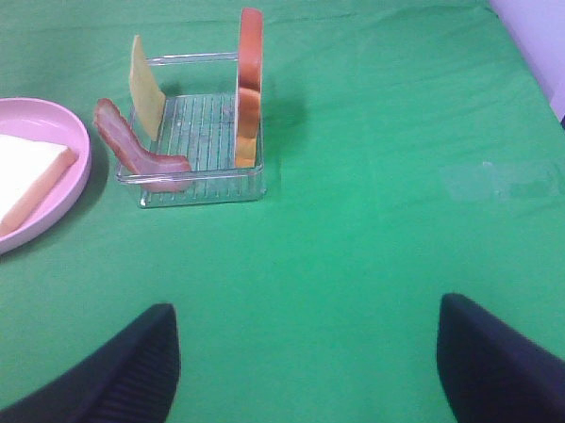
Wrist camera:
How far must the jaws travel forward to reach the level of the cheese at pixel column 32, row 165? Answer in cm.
roughly 35.0 cm
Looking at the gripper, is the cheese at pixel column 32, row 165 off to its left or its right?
left
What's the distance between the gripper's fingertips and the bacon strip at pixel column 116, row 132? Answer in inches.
roughly 14.3 in
